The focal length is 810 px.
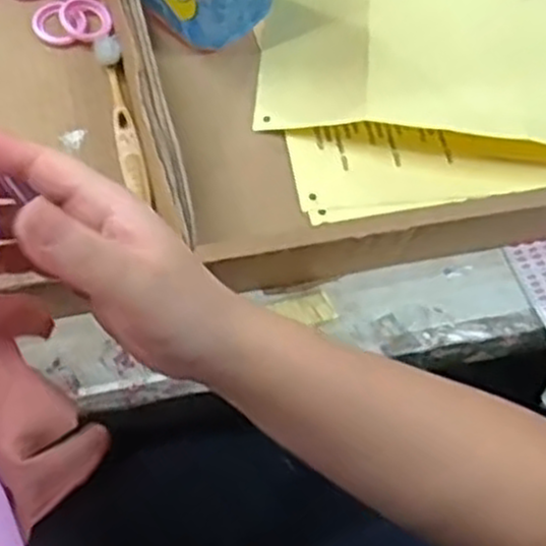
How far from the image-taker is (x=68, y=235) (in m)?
0.279

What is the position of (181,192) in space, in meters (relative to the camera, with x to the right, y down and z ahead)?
(-0.052, -0.045, 0.450)

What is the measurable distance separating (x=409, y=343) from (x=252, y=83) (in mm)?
199

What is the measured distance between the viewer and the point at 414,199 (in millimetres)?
521

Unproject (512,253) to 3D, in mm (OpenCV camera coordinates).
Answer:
(146, -15, 535)

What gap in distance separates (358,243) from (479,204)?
0.073m

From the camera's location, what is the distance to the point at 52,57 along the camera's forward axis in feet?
1.734

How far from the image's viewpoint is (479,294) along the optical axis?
51.8cm

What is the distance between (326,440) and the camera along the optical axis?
37.2 centimetres

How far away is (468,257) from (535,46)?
0.152 meters

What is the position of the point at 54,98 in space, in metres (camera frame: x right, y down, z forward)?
(-0.146, -0.117, 0.516)

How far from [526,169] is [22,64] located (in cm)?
33.9

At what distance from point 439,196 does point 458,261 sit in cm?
4.1

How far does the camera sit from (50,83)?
1.710ft

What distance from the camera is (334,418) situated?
365 mm

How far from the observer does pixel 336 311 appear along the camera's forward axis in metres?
0.494

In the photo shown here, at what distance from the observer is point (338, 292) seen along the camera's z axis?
50.5cm

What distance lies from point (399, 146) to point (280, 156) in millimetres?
79
